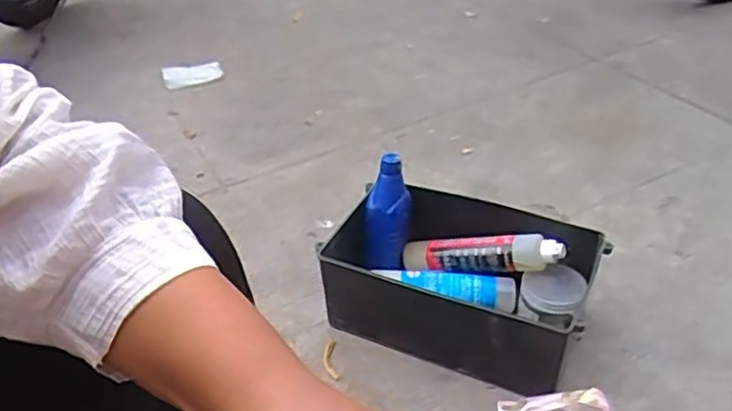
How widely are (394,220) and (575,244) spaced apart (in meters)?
0.246

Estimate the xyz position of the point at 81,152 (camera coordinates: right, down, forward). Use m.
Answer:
(-0.125, -0.023, 0.285)

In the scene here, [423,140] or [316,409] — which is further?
[423,140]

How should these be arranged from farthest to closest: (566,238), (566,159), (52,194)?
(566,159), (566,238), (52,194)

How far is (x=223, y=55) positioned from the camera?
65.85 inches

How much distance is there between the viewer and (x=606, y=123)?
53.21 inches

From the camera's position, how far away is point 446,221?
977 mm

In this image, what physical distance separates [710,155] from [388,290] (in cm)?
78.4

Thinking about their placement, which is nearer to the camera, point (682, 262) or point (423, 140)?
point (682, 262)

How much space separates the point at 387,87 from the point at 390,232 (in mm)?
629

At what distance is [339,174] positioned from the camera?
4.109ft

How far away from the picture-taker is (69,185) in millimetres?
281

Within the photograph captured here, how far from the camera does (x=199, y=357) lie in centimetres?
25.3

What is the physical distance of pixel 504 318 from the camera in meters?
0.770

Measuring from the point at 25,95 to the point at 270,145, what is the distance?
1105 millimetres

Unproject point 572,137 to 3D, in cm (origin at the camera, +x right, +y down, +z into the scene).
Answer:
(39.7, -13.0, 130.2)

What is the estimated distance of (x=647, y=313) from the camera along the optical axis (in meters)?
0.954

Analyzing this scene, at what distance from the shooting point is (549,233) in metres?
0.905

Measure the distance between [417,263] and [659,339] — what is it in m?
0.339

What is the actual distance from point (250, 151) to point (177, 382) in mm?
1196

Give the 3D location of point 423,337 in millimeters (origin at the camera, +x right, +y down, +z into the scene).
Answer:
(74, 169, 851)

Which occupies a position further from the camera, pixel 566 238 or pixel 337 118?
pixel 337 118

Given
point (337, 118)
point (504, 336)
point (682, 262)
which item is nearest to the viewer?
point (504, 336)
